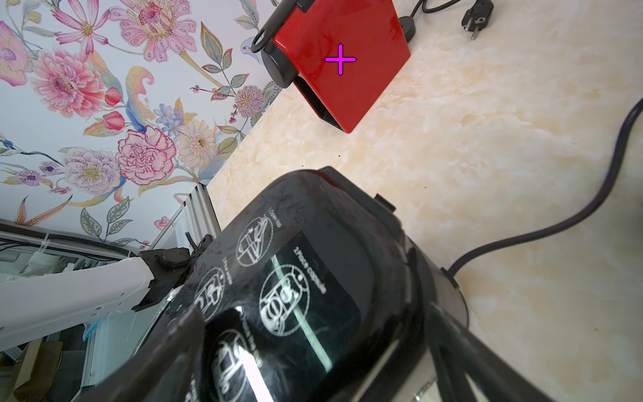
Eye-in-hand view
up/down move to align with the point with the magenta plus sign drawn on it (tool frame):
105 mm up.
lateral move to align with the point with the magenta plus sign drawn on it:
39 mm to the right.
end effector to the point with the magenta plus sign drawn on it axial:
343 mm.
